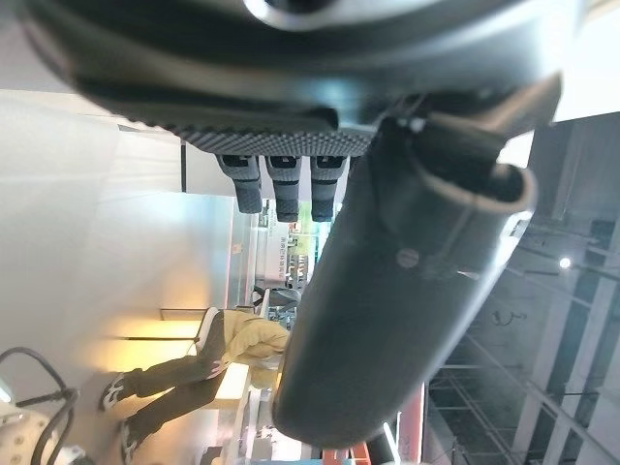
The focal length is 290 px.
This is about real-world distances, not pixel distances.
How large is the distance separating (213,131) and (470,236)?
0.054 m

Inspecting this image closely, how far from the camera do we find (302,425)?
87 mm

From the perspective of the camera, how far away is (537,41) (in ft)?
0.148

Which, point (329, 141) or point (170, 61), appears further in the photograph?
point (329, 141)

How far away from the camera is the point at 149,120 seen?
55mm

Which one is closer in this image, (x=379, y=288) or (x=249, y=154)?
(x=379, y=288)

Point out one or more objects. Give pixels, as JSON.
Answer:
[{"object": "person", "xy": [194, 364]}]

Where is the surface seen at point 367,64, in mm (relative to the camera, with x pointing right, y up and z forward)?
(7, 28, 45)

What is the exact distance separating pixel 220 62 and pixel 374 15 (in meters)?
0.024

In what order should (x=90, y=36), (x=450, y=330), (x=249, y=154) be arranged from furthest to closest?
1. (x=249, y=154)
2. (x=450, y=330)
3. (x=90, y=36)

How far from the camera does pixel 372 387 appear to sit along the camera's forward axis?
0.075 meters

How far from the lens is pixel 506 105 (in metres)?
0.050

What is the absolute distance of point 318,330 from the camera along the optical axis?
2.79 inches

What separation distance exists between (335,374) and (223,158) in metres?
0.085

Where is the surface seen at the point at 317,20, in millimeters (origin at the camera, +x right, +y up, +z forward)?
(-1, 31, 40)

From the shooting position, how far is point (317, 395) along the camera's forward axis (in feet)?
0.265

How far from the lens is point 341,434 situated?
8.5 cm
